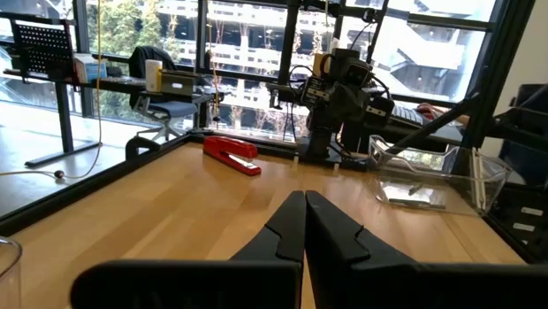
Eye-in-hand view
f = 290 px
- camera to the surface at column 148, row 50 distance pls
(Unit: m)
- ~2.975 metres.
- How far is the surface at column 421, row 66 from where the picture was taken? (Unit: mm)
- ~2983 millimetres.
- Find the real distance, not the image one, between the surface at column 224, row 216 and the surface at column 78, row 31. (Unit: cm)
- ~350.0 centimetres.
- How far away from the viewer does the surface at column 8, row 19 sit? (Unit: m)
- ~2.215 metres.
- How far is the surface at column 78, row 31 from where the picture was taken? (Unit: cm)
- ~300.3 centimetres.
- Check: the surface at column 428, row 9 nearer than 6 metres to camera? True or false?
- True.
